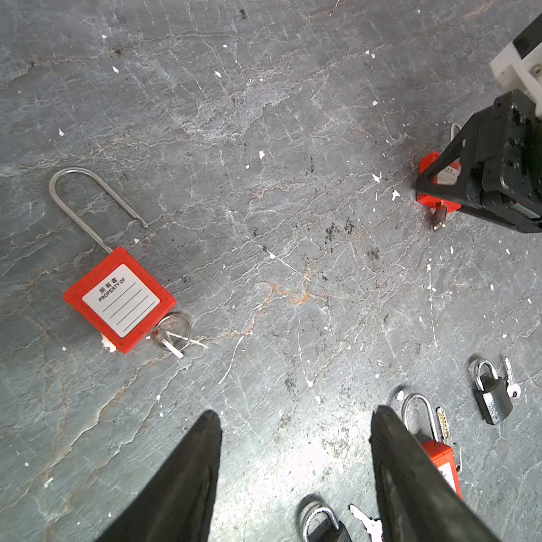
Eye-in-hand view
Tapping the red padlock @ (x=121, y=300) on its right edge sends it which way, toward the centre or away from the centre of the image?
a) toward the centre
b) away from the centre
b) away from the centre

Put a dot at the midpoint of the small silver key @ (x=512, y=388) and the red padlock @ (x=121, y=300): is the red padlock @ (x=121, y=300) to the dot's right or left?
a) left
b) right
a) left

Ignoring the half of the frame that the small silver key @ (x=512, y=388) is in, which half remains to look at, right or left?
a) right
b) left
b) left

